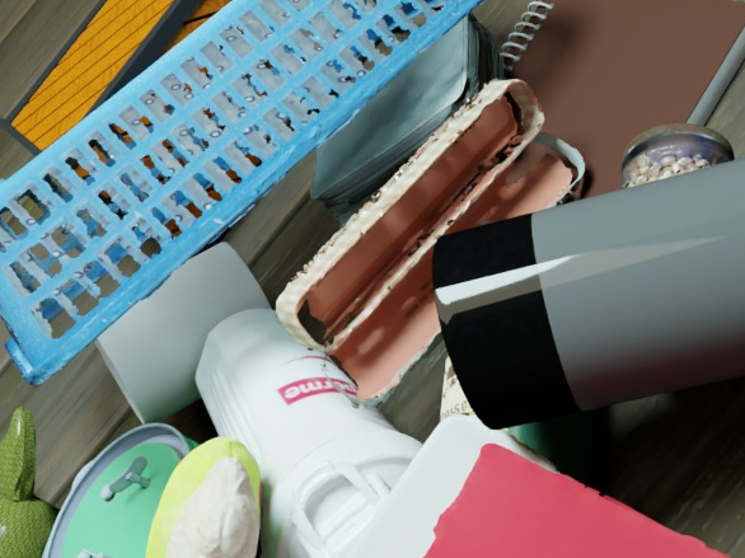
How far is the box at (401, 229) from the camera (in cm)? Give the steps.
Endpoints: (537, 98), (307, 346)
True span ≈ 17.2 cm
Span in the image = √((537 − 307)² + (346 − 98)²) = 338 px
Focal length ≈ 1170 px
Distance from the camera = focal length × true span ÷ span in the image = 1170 × 17.2 ÷ 338 = 59.5 cm
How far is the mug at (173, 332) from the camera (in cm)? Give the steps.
Endpoints: (120, 389), (254, 276)
True span ≈ 11.1 cm
Span in the image = √((254 − 120)² + (389 − 276)²) = 175 px
Distance from the camera = focal length × true span ÷ span in the image = 1170 × 11.1 ÷ 175 = 74.2 cm
